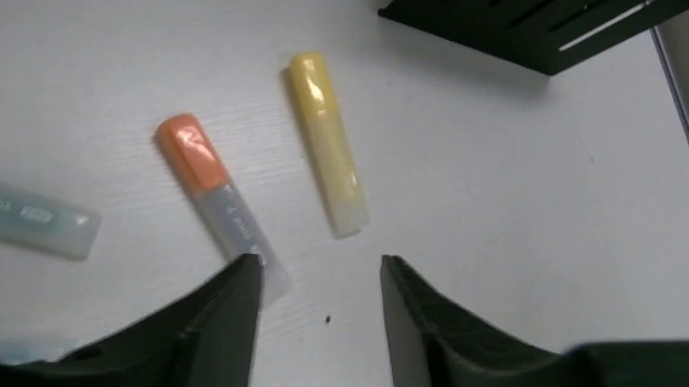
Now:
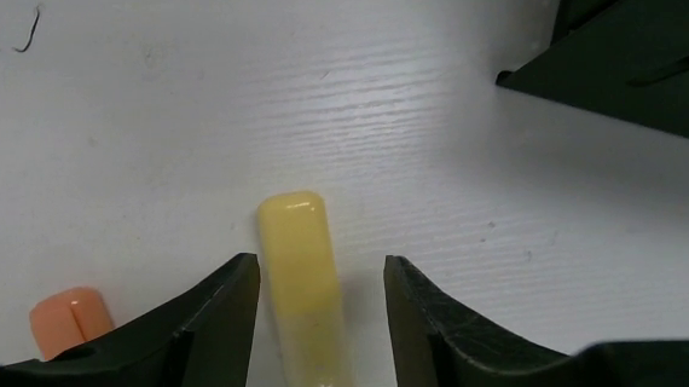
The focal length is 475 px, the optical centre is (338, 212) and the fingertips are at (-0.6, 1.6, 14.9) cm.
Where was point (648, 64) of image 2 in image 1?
out of view
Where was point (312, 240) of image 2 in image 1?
[321, 83]
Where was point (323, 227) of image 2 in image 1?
[324, 76]
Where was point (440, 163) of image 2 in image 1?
[360, 53]
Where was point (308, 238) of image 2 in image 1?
[319, 80]
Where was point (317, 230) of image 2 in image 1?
[322, 76]
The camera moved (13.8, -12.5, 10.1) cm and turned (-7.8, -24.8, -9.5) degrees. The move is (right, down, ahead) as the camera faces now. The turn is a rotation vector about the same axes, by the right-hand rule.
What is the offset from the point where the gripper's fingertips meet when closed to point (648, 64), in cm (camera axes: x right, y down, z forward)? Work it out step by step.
In image 1: out of view, so can't triangulate
Depth by eye: about 13.3 cm
Right of the camera = (x - centre x) * depth / focal length = (648 - 338) * 13.3 / 475 = 8.7 cm
Down from the camera = (y - centre y) * depth / focal length = (64 - 212) * 13.3 / 475 = -4.1 cm
From the fingertips = (right, down, depth) - fingertips = (8.7, -4.1, 13.3) - (-0.6, 1.6, 14.9) = (9.3, -5.7, -1.6) cm
Between the fingers? no
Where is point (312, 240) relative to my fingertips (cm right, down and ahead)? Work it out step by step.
In image 1: (321, 83)
Lens distortion: small
With the camera's turn undone = (321, 83) rotated by (7.8, 24.8, 9.5) degrees = (574, 11)
Parallax in x = 574 - 312 = 262 px
Pixels from centre = 574 - 338 = 236 px
Depth = (focal length * move right - pixels from centre * move ahead) / parallax = (475 * 13.8 - 236 * 10.1) / 262 = (6555 - 2383.6) / 262 = 4171.4 / 262 = 15.9 cm
Right of the camera = (x - centre x) * depth / focal length = (312 - 338) * 15.9 / 475 = -0.9 cm
Down from the camera = (y - centre y) * depth / focal length = (240 - 212) * 15.9 / 475 = 0.9 cm
From the fingertips = (right, down, depth) - fingertips = (-0.9, 0.9, 15.9) - (-0.6, 1.6, 14.9) = (-0.3, -0.7, 1.0) cm
Between the fingers? maybe
